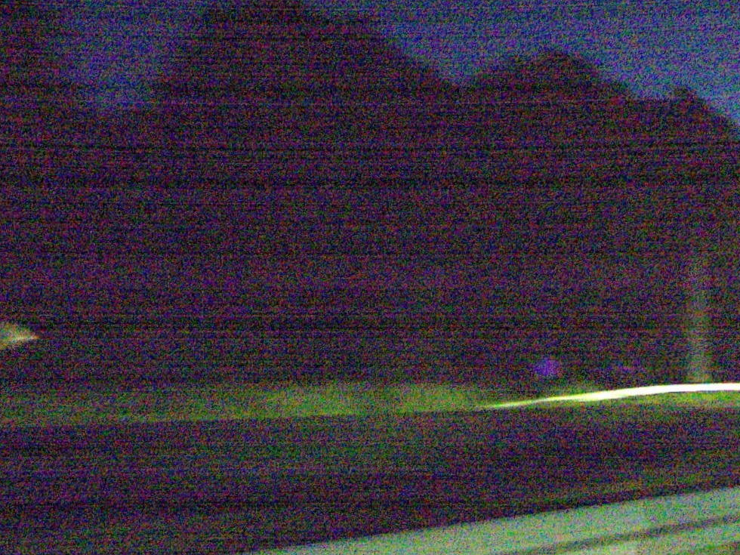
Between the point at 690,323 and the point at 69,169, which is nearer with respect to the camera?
the point at 69,169

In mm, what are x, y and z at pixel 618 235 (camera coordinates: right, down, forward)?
(12813, -1997, 39566)

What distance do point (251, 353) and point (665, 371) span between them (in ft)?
78.5

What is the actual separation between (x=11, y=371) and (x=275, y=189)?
1156cm

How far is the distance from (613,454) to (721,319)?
140 feet

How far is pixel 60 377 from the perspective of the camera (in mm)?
23302

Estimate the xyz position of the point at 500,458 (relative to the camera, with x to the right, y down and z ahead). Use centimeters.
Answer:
(114, 154, 649)

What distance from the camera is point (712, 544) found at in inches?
158

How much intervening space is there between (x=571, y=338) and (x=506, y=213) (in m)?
7.20

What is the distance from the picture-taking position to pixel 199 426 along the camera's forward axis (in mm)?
17972

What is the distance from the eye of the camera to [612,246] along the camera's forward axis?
125 feet

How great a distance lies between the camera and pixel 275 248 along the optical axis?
2932cm

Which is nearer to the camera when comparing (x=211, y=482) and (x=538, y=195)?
(x=211, y=482)

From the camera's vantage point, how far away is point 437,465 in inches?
193

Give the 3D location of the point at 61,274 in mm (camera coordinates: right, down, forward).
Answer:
(-10466, -102, 24826)

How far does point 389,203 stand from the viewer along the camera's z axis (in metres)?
37.2

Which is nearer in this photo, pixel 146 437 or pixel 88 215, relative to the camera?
pixel 146 437

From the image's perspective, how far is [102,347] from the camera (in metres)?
25.3

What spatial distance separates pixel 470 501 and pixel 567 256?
32868mm

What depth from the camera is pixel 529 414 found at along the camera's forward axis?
23.8 meters

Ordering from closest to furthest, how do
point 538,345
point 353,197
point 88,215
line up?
1. point 88,215
2. point 353,197
3. point 538,345

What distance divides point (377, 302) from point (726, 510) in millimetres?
27690

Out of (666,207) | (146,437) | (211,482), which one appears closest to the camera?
(211,482)
